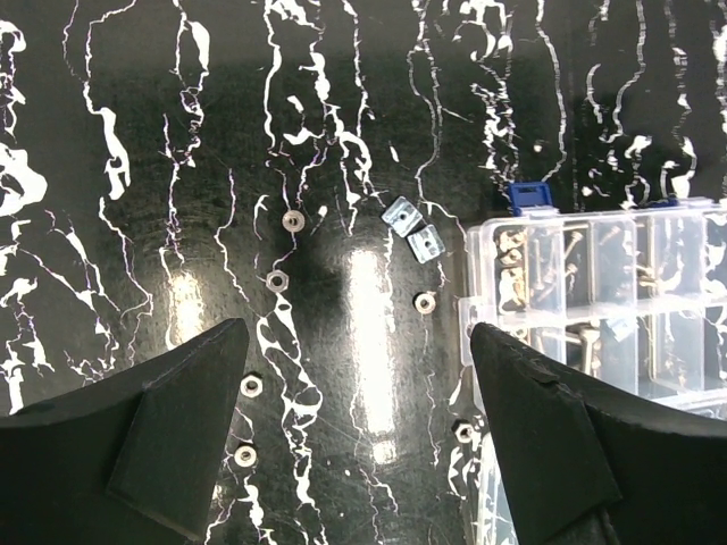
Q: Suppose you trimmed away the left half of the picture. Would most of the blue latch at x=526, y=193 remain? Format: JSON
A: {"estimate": "yes"}
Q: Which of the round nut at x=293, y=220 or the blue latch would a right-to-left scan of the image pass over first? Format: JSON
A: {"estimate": "the blue latch"}
